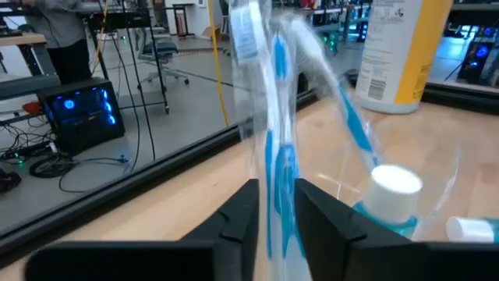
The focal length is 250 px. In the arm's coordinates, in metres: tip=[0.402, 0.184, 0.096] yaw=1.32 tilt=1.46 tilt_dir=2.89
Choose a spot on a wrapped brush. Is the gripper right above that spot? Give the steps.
Wrapped brush: at (274, 148)
Where the gripper would land: (273, 225)
Gap right in the picture ≈ 0.001 m
Gap up in the picture ≈ 0.020 m
Picture right, in the arm's axes = (cos(yaw), sin(yaw)) = (cos(1.32), sin(1.32)) = (0.248, 0.969)
Picture up, in the arm's axes = (-sin(yaw), cos(yaw)) = (-0.969, 0.248)
Move = gap right × picture right + gap up × picture up = 0.001 × (0.248, 0.969) + 0.020 × (-0.969, 0.248) = (-0.019, 0.006) m
New position = tip + move = (0.402, 0.184) + (-0.019, 0.006) = (0.383, 0.190) m
Distance to move = √((-0.019)² + 0.006²) = 0.01992 m
Lined up (within 0.02 m)? 0.01992 < 0.02, so yes
